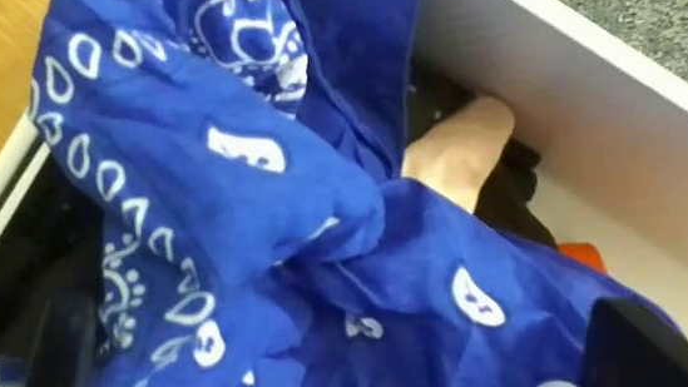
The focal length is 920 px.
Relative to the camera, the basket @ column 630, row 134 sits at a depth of 31 centimetres.
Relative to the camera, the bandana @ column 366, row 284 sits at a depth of 26 centimetres.
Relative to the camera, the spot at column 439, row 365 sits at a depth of 27 centimetres.
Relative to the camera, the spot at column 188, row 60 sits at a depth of 20 centimetres.
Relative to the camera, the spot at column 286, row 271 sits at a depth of 26 centimetres.
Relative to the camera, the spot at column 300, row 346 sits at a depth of 27 centimetres.
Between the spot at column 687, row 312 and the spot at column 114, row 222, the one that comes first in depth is the spot at column 114, row 222.
